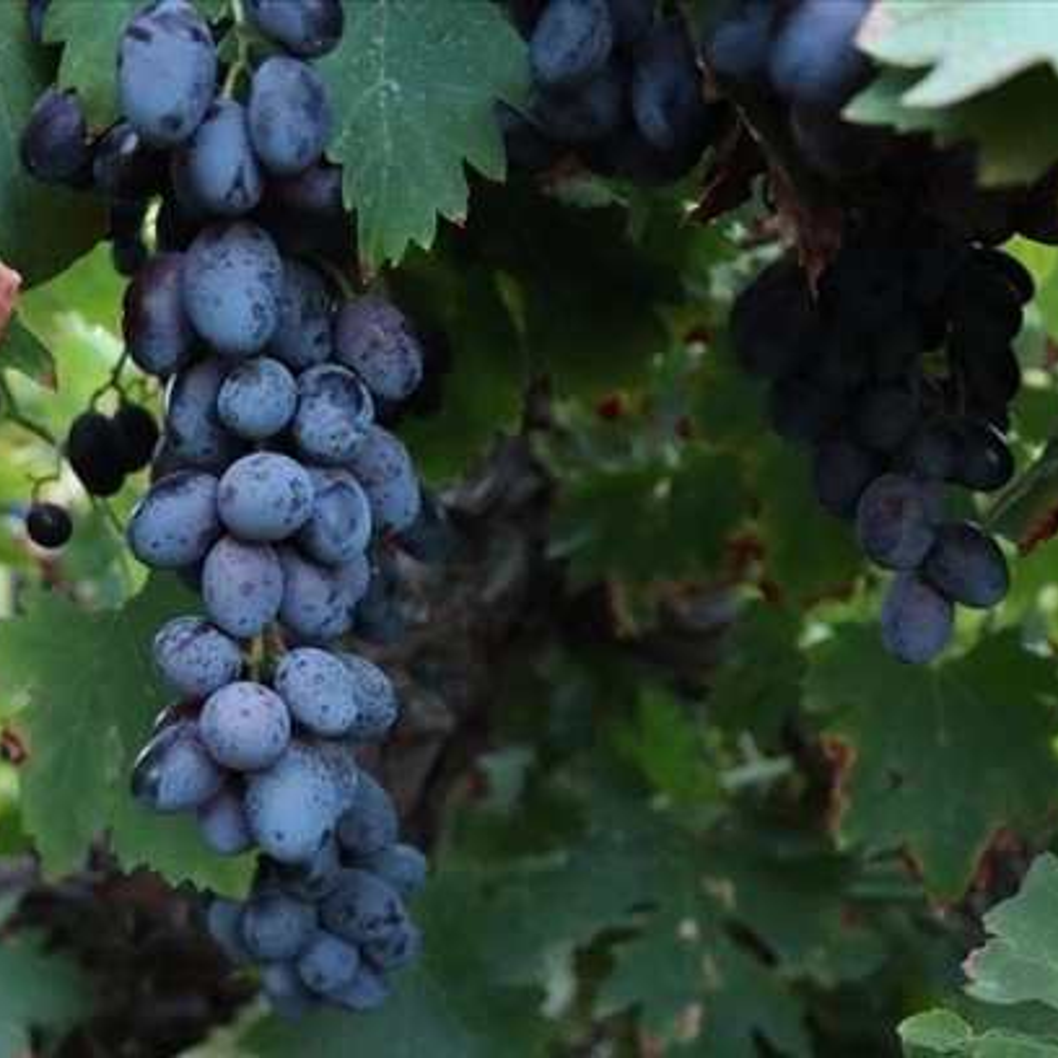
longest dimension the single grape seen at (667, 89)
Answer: 25 mm
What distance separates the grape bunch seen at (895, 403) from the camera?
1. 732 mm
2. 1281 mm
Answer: 1.
